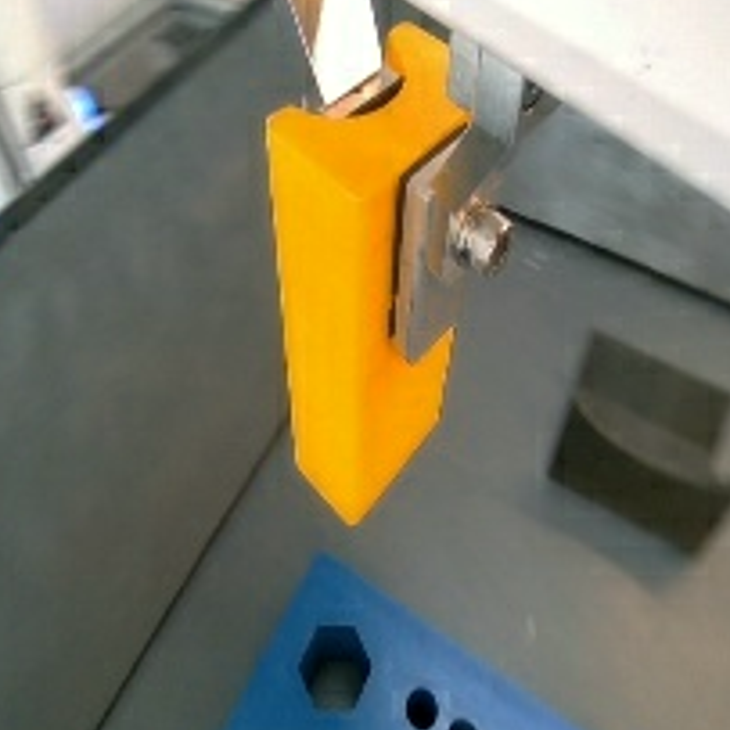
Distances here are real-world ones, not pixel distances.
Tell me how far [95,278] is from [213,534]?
16.6 centimetres

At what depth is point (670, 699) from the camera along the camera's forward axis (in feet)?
1.22

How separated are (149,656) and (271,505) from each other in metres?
0.12

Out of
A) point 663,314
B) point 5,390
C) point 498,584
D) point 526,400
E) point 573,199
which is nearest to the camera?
point 5,390

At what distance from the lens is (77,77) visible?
0.84 m

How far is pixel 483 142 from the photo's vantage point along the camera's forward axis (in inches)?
4.33

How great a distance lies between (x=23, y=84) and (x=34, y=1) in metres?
0.06

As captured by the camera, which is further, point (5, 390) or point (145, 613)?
point (145, 613)

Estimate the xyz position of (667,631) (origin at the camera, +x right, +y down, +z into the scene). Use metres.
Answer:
(0.215, 0.143, 0.396)

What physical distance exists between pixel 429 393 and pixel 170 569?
294 millimetres

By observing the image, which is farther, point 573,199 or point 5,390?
point 573,199

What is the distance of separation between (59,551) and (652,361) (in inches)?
18.38

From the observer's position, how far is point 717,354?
1.735ft

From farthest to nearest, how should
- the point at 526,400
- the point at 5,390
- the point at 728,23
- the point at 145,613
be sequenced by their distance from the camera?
the point at 526,400, the point at 145,613, the point at 5,390, the point at 728,23

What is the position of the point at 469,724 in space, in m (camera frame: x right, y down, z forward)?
(0.061, 0.157, 0.319)

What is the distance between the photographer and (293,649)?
0.34m

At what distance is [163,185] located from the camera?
435mm

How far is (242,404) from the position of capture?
0.46m

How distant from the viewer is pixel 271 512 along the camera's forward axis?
446 mm

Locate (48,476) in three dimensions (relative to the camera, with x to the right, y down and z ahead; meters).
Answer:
(-0.204, 0.054, 0.355)

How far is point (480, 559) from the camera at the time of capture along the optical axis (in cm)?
42.5

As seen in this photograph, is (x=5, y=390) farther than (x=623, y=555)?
No

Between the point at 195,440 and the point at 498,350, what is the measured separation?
0.917 ft
